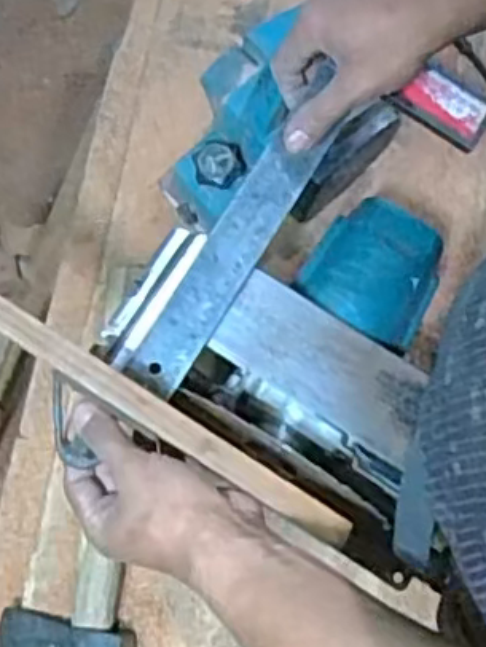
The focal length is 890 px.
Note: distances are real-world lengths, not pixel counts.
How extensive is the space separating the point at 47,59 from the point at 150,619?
4.649 ft

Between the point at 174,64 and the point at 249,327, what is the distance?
1.259 feet

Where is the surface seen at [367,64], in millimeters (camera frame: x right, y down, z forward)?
(80, -165, 555)

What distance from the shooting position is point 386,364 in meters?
0.619

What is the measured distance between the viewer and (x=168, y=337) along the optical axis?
0.583m

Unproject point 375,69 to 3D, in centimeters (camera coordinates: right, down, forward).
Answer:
(8.5, -16.2, 55.4)

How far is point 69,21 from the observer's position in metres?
1.856

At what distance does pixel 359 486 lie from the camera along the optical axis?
619mm

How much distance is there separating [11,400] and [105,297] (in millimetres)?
265

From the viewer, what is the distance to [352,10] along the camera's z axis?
55.8 cm

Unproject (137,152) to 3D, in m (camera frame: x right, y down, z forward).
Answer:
(-0.102, -0.166, 0.847)

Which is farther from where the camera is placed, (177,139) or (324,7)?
(177,139)

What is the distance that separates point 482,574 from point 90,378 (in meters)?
0.243

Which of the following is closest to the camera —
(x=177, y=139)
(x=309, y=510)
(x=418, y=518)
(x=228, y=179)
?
(x=418, y=518)

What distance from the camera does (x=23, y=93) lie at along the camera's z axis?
73.36 inches

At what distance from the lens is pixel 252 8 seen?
0.874 m

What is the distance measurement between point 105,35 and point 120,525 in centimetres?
155.4

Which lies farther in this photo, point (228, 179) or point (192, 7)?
point (192, 7)

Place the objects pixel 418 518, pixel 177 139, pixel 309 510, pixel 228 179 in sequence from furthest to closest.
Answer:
pixel 177 139
pixel 228 179
pixel 309 510
pixel 418 518

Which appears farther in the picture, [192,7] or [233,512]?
[192,7]

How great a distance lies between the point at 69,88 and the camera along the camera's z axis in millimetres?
1887

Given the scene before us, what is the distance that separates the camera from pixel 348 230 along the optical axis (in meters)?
0.656

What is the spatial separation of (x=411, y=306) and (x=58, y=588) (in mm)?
369
